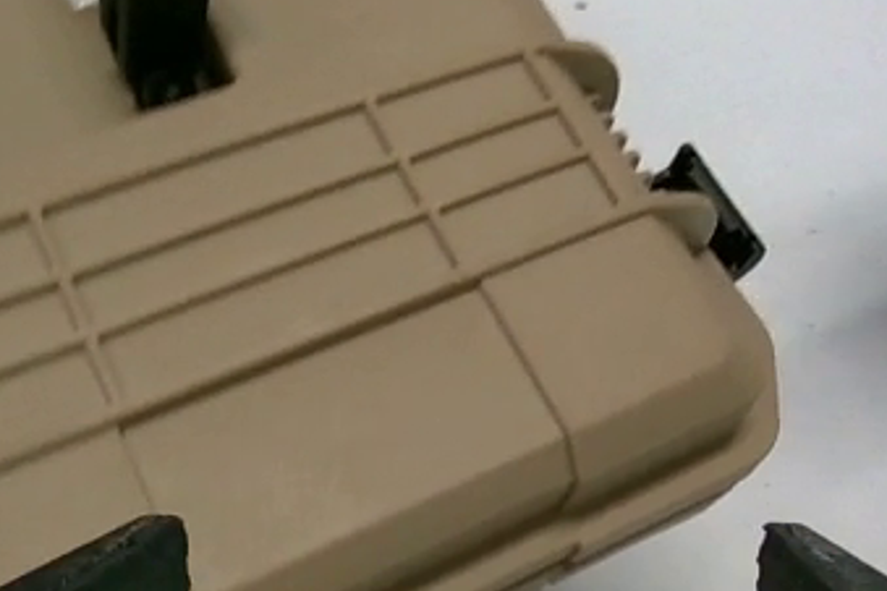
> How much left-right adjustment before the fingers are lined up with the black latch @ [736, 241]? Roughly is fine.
0.08 m right
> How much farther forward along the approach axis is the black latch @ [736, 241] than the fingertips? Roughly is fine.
0.19 m
